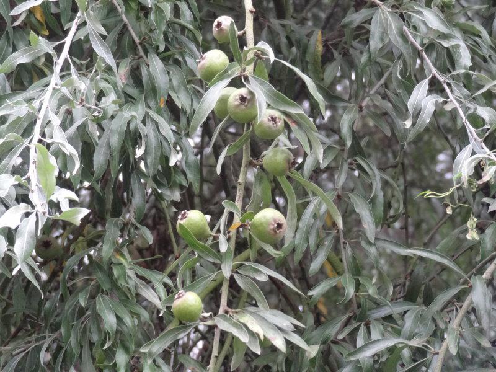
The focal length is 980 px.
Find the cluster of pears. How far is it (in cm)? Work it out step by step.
Position in the image: (271, 162)
Edge pixels: (194, 320), (232, 20)
Size in the image = sqrt((232 - 194)^2 + (320 - 20)^2) = 302 px
Physical size ≈ 24.5 cm
Distance = focal length * physical size / size in the image = 980 * 24.5 / 302 = 79.5 cm
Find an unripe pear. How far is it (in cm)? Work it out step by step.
Position in the image: (242, 105)
Edge pixels: (242, 88), (243, 122)
Size in the image = sqrt((243 - 242)^2 + (122 - 88)^2) = 34 px
Physical size ≈ 2.7 cm
Distance = focal length * physical size / size in the image = 980 * 2.7 / 34 = 77.8 cm
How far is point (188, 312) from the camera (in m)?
0.771
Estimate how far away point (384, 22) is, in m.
0.979
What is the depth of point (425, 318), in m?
0.972
